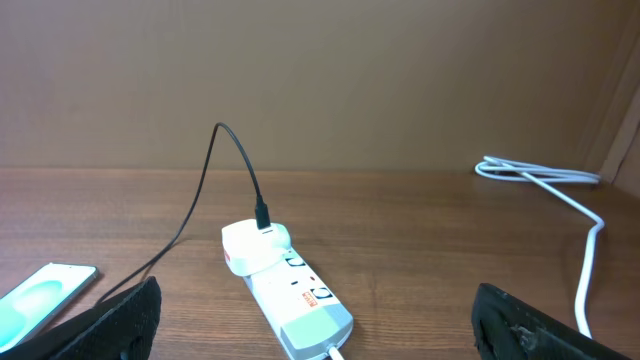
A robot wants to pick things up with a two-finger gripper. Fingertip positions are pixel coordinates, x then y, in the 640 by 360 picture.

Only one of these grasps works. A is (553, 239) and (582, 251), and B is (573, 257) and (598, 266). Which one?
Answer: B

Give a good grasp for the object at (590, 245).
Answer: [[572, 254], [600, 264]]

